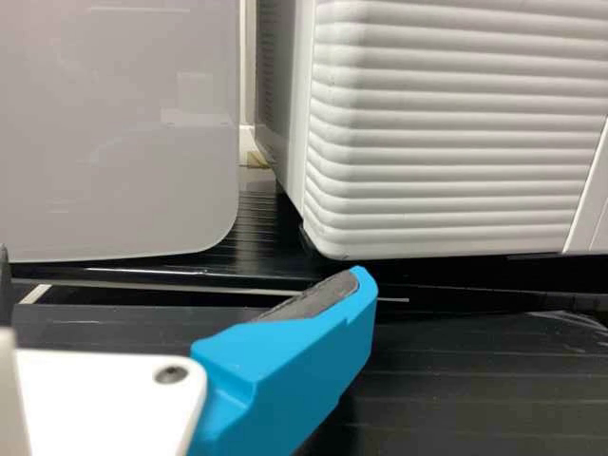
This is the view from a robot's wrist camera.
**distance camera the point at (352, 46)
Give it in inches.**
Roughly 7.9 in.

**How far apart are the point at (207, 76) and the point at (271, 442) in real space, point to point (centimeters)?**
Roughly 21.0 cm.

